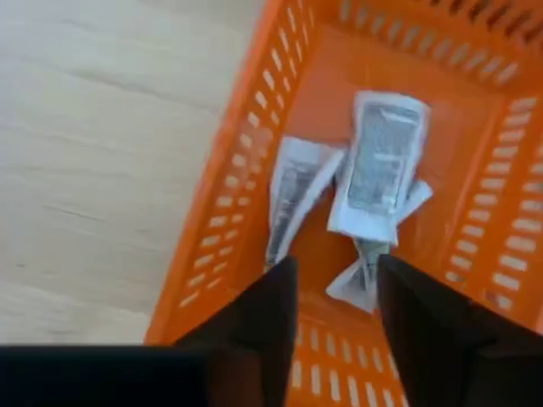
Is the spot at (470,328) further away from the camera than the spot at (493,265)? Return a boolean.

False

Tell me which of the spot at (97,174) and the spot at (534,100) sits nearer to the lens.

The spot at (534,100) is nearer the lens.

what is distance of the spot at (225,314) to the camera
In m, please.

0.070 meters, roughly.

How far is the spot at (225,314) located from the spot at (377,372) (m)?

Looks like 0.098 meters.

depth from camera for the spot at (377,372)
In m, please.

Somewhere near 0.140 meters.

